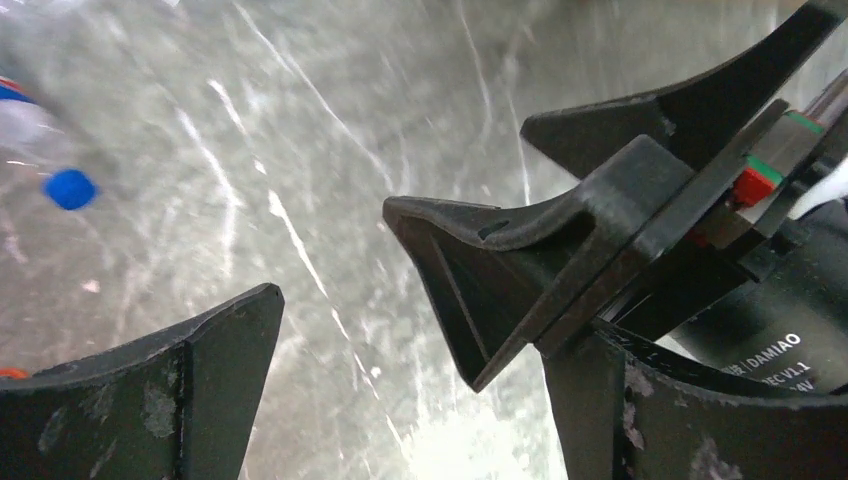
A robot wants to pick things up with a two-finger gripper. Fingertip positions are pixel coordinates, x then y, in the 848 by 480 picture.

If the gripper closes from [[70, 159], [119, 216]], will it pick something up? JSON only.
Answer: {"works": true}

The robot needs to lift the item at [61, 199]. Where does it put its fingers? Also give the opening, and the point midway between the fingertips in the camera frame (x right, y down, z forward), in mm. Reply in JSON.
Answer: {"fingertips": [[67, 166], [112, 218]], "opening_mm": 60, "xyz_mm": [-280, -42, 358]}

